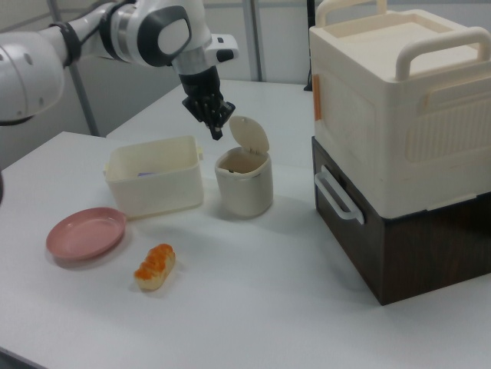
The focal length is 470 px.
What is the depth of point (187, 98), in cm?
98.7
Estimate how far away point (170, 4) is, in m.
0.766
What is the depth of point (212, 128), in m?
0.995
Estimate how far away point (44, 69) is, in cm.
60.0
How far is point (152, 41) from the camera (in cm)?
74.4
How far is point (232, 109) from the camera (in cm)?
93.8
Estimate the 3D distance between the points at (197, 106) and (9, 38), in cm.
42.3
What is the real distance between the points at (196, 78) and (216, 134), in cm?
15.8
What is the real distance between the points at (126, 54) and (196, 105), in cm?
21.3
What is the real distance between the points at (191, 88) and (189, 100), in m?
0.088
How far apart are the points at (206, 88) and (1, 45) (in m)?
0.396
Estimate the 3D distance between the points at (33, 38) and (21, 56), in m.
0.041
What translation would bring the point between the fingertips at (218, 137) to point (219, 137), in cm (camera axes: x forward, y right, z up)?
-1.3, 0.2, -0.3
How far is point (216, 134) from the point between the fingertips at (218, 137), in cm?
1.8
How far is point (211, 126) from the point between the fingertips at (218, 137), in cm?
3.7
